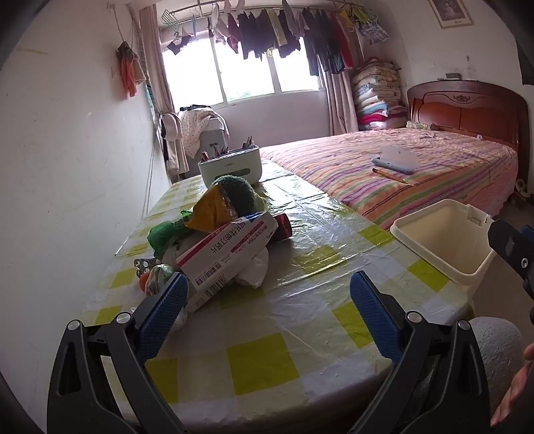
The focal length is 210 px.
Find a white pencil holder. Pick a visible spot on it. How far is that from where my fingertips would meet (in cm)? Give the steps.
Where the fingertips would meet: at (267, 272), depth: about 13.1 cm
White pencil holder: at (230, 165), depth: about 60.4 cm
Ahead = object depth - fingertip depth = 60.4 - 13.1 = 47.3 cm
Right of the fingertips: about -11.3 cm
Down from the fingertips: about -19.9 cm
Distance = sqrt(ahead^2 + right^2 + down^2) = sqrt(47.3^2 + (-11.3)^2 + (-19.9)^2) = 52.5 cm
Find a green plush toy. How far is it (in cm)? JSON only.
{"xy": [236, 194], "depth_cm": 30.5}
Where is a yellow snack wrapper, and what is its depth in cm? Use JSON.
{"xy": [210, 210], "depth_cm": 27.9}
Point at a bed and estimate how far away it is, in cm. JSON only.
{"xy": [417, 167], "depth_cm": 52.1}
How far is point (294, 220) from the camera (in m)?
0.393
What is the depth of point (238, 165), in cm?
60.9
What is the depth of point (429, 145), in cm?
82.9
